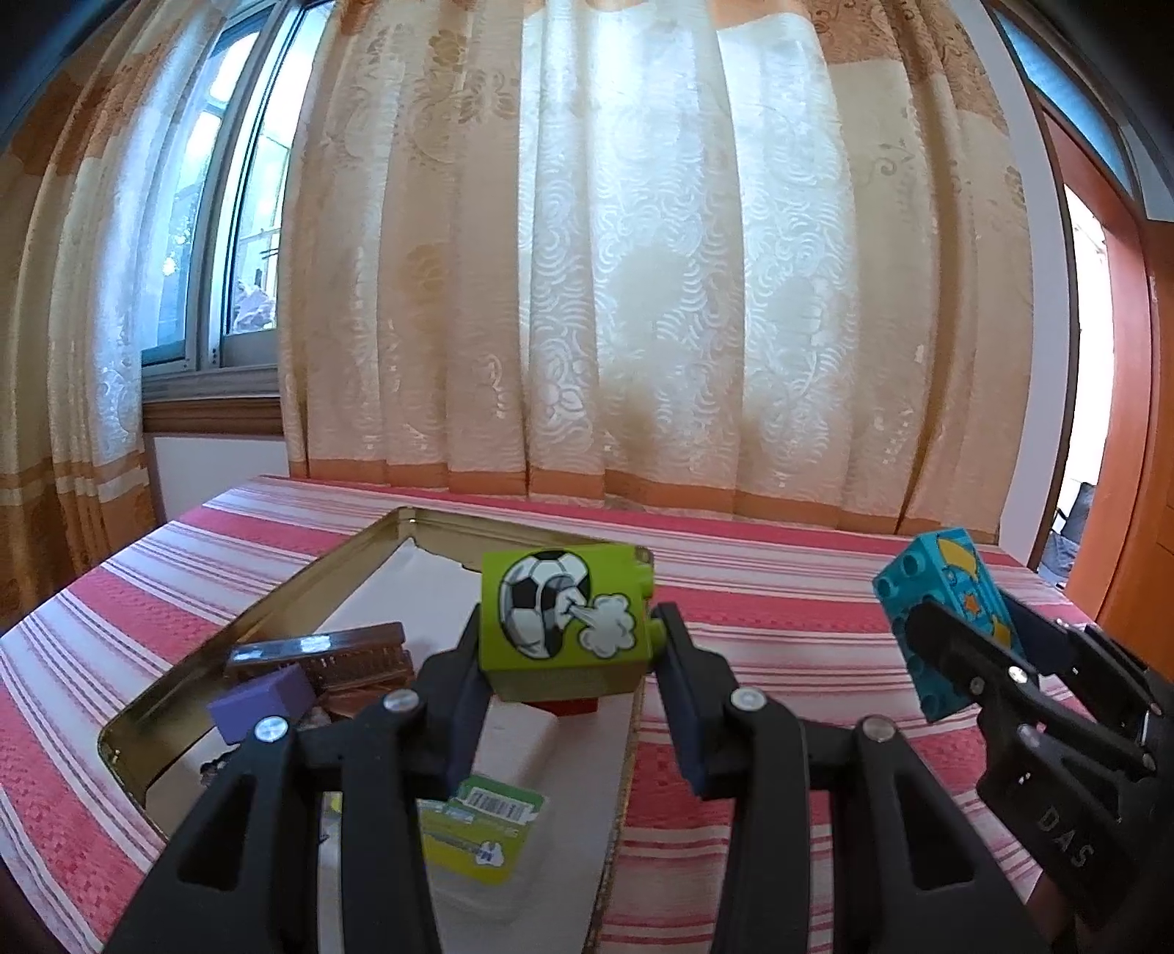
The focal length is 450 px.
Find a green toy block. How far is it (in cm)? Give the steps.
Pixel: (569, 627)
Endpoints: (480, 629), (647, 617)
Span in the image = sqrt((647 - 480)^2 + (629 - 617)^2) = 167 px
Actual span ≈ 3.8 cm
Distance = focal length * actual span / span in the image = 450 * 3.8 / 167 = 10.2 cm
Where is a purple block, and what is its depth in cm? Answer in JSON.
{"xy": [283, 693], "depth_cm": 14.1}
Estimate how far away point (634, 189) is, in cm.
42.2
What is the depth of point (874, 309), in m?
0.424
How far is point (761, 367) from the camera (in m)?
0.472
